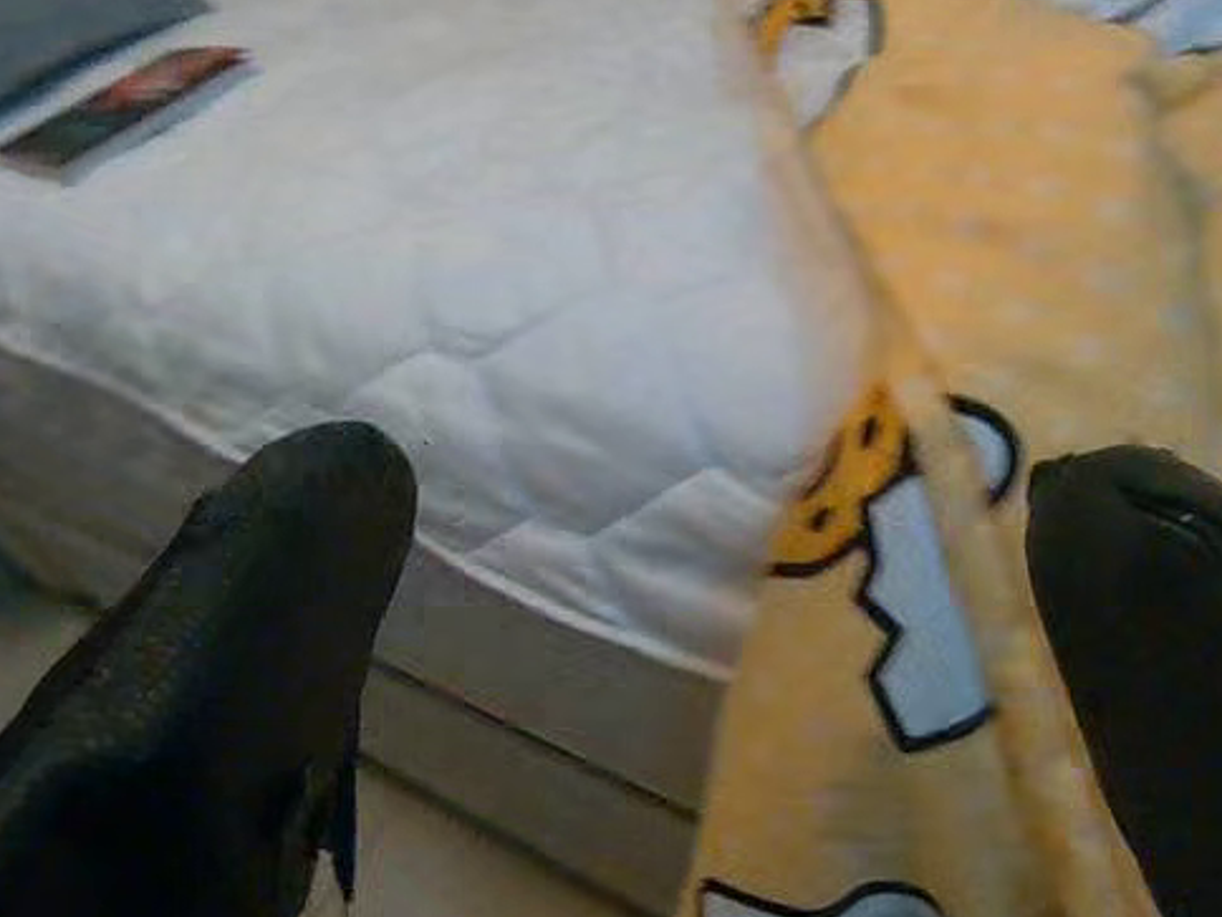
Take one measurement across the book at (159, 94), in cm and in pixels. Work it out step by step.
Physical size ≈ 21.4 cm
Edge pixels: (22, 171), (240, 49)
Size in the image = √((240 − 22)² + (171 − 49)²) = 250 px
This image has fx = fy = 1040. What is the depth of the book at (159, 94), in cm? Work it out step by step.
Depth = focal length × physical size / size in the image = 1040 × 21.4 / 250 = 89.0 cm
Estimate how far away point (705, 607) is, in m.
0.472
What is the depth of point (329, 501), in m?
0.085
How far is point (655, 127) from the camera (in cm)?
63.9
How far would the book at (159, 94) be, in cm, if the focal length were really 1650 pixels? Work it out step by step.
Depth = focal length × physical size / size in the image = 1650 × 21.4 / 250 = 141.2 cm
